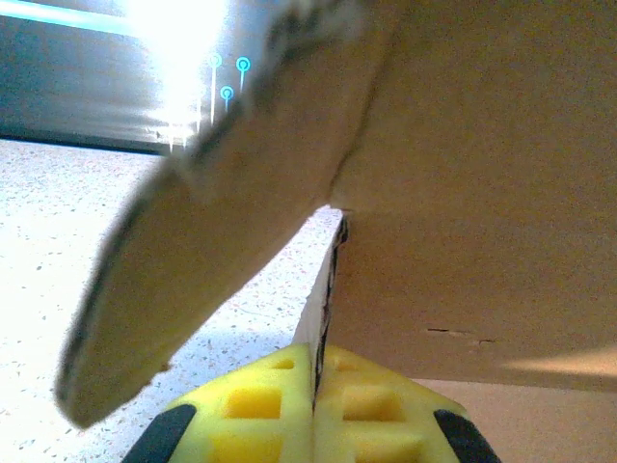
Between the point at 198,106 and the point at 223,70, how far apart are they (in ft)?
0.192

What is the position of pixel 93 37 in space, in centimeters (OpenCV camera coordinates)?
(-25.9, -23.4, 44.9)

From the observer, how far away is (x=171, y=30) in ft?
1.496

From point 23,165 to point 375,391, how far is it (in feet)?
1.630

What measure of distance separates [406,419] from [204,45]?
507mm

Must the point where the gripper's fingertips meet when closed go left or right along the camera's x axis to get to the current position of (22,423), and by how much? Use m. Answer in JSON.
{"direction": "left", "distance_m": 0.149}

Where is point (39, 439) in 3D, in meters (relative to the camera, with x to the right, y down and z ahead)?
(-0.136, 0.105, 0.188)

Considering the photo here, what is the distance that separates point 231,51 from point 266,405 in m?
0.490

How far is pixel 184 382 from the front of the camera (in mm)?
227

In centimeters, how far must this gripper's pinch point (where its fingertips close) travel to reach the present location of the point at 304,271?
24.6

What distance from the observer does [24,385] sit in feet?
0.686

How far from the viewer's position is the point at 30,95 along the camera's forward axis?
1.551 feet

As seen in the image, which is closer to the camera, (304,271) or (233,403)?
(233,403)

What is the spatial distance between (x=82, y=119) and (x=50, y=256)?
0.892 feet

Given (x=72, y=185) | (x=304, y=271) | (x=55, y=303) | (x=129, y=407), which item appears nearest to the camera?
(x=129, y=407)

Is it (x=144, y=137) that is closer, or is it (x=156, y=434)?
(x=156, y=434)

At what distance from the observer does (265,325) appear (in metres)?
0.277

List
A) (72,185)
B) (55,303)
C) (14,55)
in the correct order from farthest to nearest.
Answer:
(14,55) → (72,185) → (55,303)

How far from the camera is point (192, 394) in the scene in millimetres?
67

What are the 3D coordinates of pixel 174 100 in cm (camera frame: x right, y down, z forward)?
(-17.9, -17.3, 49.7)

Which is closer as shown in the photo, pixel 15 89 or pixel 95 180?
pixel 95 180

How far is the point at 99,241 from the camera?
1.066 ft

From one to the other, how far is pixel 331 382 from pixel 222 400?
20 mm

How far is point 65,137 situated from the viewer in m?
0.503

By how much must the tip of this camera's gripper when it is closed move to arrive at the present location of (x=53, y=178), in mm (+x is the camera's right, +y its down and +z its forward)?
(-280, -91, 314)

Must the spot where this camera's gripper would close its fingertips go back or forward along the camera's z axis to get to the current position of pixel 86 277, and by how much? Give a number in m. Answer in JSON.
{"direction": "forward", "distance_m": 0.196}

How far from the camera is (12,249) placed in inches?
11.85
